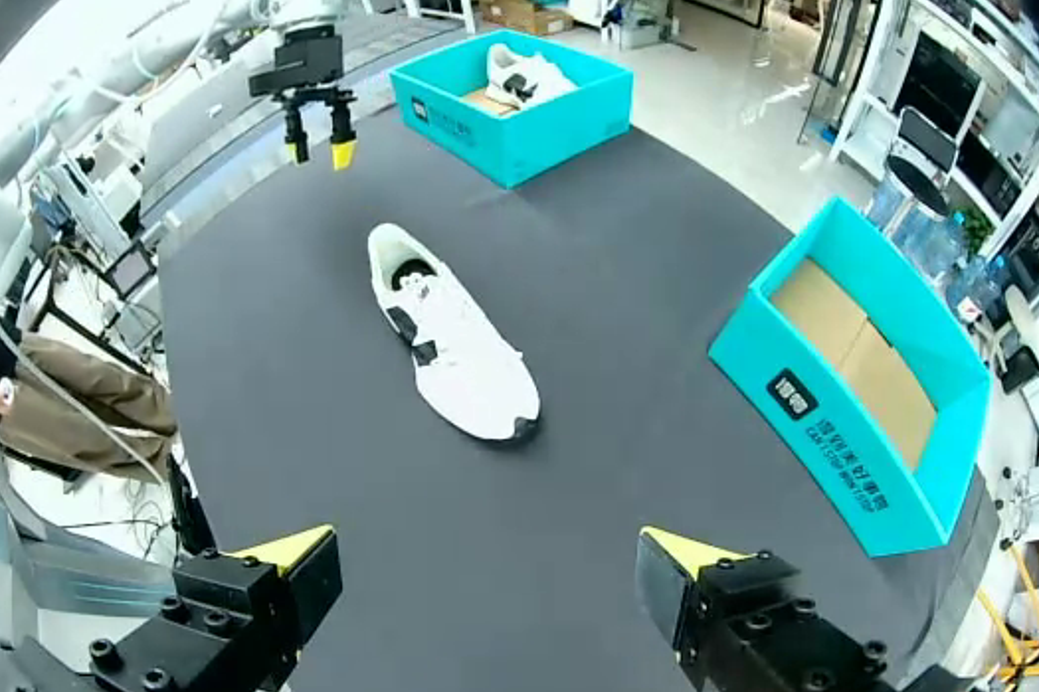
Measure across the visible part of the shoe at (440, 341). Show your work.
Physical span ~ 9.5 cm
Edges: (413, 364), (480, 309)
Span in pixels = sqrt((480 - 413)**2 + (364 - 309)**2) = 87 px
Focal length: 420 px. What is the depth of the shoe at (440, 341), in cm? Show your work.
Distance = focal length * physical span / span in pixels = 420 * 9.5 / 87 = 45.9 cm
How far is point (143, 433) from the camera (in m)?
1.137
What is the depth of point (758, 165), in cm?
165.6
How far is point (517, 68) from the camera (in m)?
0.644
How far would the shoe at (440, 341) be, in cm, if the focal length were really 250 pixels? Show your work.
Distance = focal length * physical span / span in pixels = 250 * 9.5 / 87 = 27.3 cm
